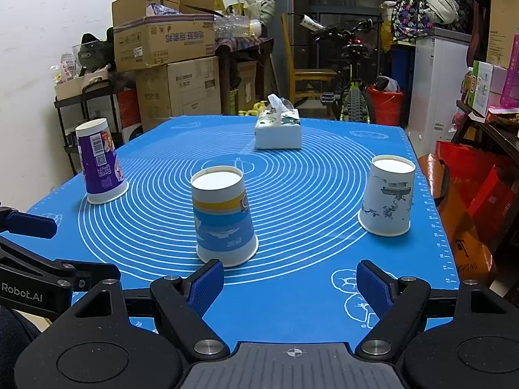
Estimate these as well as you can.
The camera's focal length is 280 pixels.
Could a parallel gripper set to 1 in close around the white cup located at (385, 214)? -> No.
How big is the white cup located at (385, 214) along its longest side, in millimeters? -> 96 mm.
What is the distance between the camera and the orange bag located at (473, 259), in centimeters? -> 64.1 cm.
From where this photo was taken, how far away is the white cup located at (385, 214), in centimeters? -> 31.1 cm.
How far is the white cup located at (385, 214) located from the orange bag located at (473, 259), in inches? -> 20.5 in.
